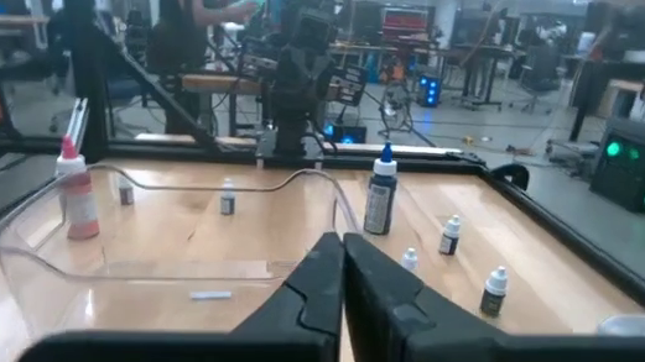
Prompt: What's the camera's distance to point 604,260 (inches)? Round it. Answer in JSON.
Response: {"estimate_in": 18}

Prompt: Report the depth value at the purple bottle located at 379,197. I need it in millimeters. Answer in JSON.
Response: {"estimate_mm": 502}

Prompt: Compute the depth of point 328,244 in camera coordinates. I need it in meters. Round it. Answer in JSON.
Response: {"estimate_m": 0.10}

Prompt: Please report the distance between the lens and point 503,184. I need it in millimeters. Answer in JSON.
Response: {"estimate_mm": 693}

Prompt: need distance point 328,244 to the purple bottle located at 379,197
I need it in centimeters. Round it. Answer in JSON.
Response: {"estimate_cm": 41}

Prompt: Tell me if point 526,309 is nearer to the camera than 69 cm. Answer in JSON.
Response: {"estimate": true}

